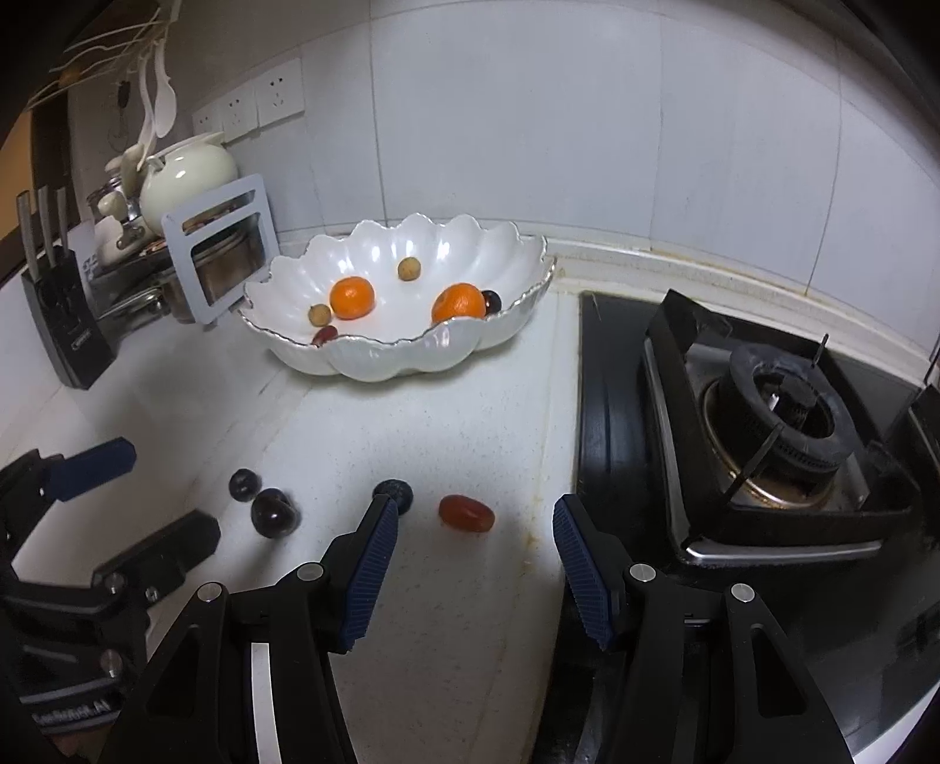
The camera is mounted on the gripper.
the red cherry tomato length	3.1 centimeters.
d(the dark cherry @ [274, 511], the gas stove @ [764, 424])	28.0 centimeters.
nearer to lens (the white scalloped bowl / the dark cherry)	The dark cherry.
the red cherry tomato @ [466, 513] to the white scalloped bowl @ [376, 358] dist	10.5 centimeters.
